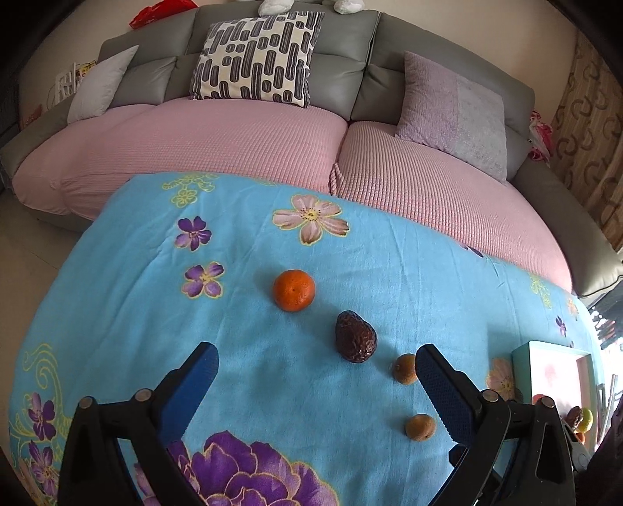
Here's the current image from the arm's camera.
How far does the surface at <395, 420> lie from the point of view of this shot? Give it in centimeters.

Approximately 16.0 centimeters

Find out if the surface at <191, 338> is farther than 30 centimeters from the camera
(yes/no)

No

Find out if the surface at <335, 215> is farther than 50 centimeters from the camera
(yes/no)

No

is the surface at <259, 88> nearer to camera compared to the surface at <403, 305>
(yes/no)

No

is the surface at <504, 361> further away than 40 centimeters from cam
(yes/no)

No

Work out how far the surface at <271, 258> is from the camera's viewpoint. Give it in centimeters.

Approximately 22.9 centimeters

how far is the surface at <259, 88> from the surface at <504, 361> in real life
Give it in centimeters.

Approximately 79.1 centimeters

